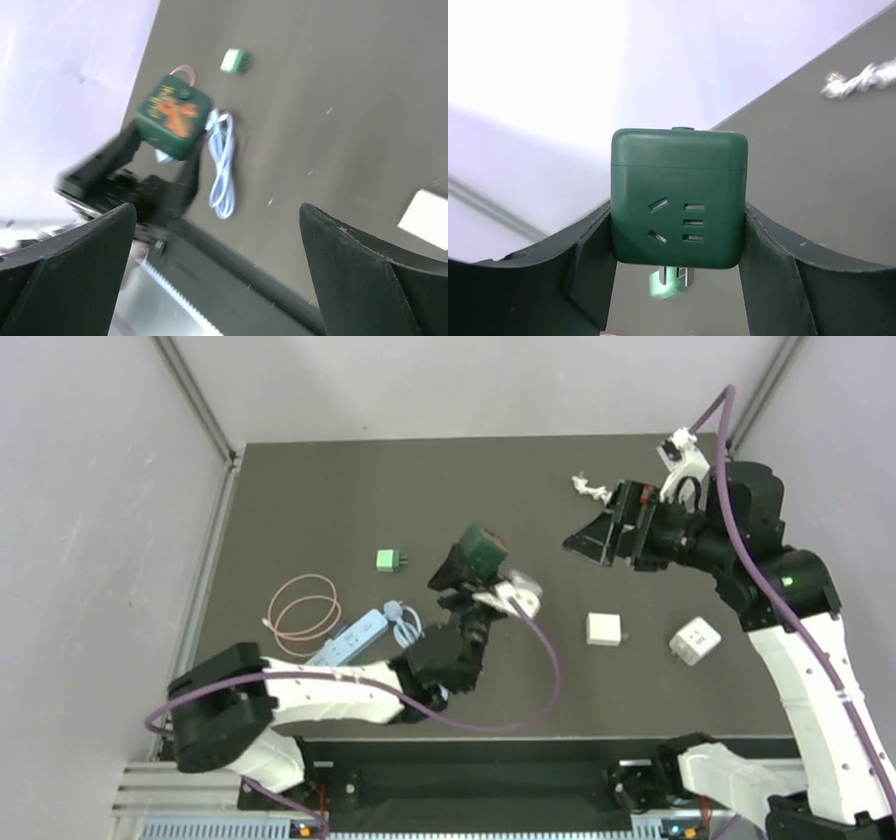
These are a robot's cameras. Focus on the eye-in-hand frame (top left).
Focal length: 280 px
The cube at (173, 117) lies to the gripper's left.
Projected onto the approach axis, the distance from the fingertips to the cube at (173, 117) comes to twelve centimetres.
